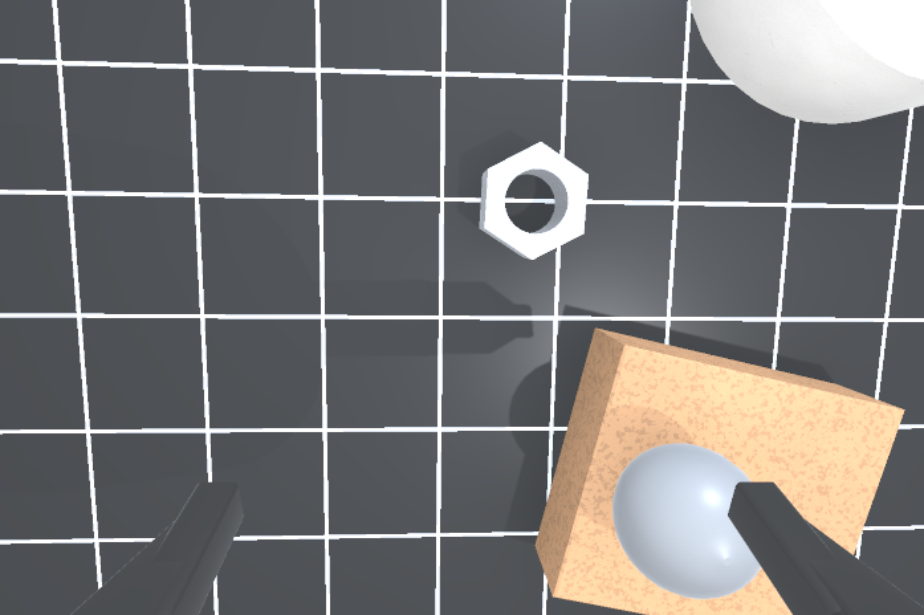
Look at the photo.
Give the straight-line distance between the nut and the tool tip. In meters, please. 0.101
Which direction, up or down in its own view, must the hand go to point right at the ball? down
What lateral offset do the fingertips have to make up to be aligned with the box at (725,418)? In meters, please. right 0.079
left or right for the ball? right
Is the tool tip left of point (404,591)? no
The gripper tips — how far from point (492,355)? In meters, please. 0.083
